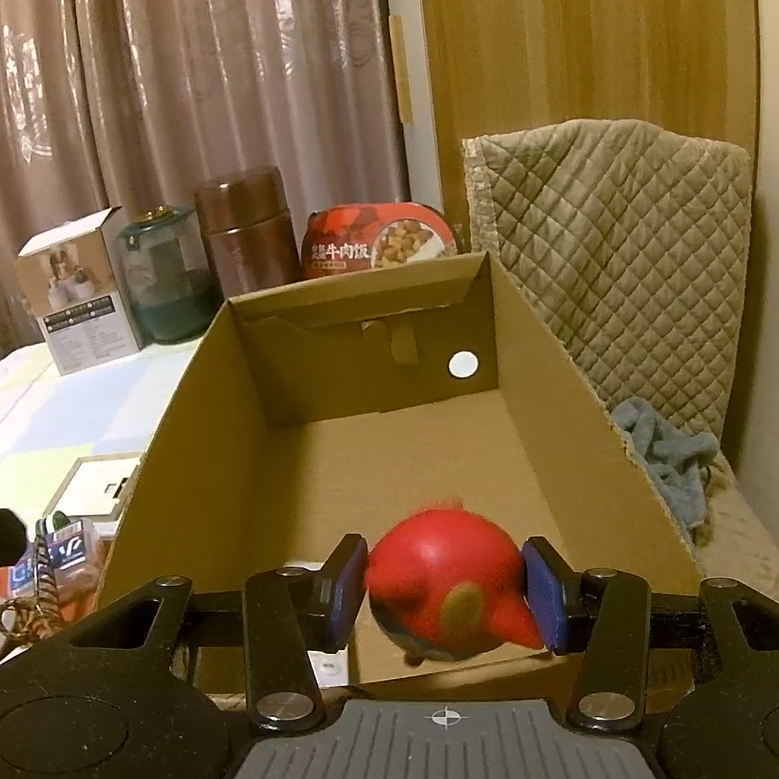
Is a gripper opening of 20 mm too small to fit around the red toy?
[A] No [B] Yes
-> B
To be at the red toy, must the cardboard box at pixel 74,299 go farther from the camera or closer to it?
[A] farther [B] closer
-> B
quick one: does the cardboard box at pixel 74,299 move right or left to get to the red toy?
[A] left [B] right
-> B
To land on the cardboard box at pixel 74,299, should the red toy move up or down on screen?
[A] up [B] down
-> A
